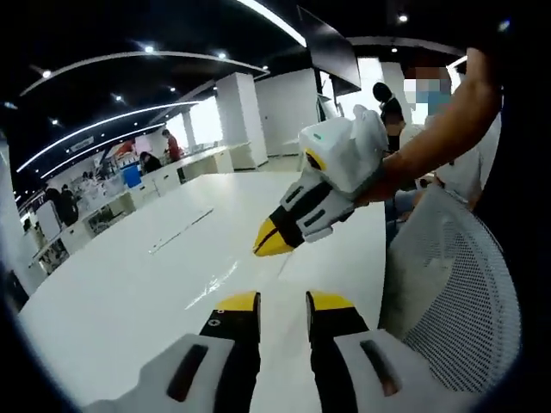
<question>Work out how far the surface at column 264, row 111 is from the camera's viewpoint. Tell me briefly.</question>
<answer>Roughly 4.61 metres from the viewpoint.</answer>
<question>Kindly provide the distance between the surface at column 264, row 111 and the surface at column 369, row 70. Tell me briefly.</question>
<answer>About 3.13 metres apart.</answer>
<question>How far does the surface at column 224, row 71 lie from the point of view of this shot? Answer in a sentence.</question>
<answer>The camera is 3.54 metres from the surface at column 224, row 71.</answer>
